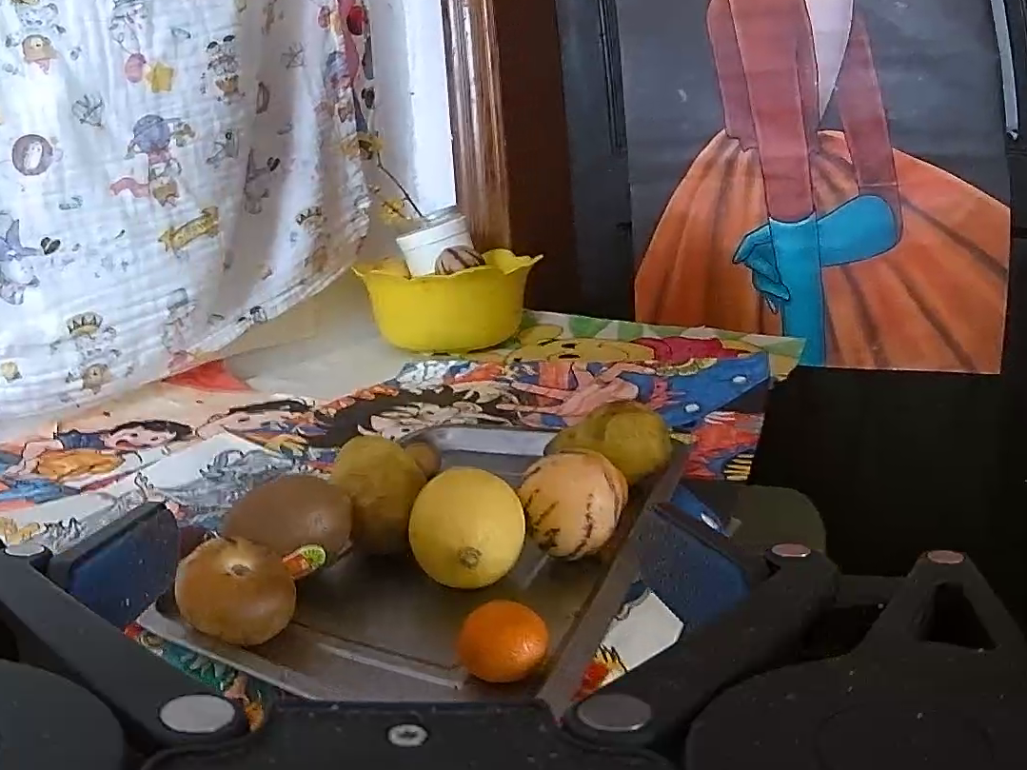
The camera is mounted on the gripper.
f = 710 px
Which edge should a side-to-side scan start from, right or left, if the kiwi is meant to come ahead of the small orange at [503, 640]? left
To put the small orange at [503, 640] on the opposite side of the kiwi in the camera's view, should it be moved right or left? left
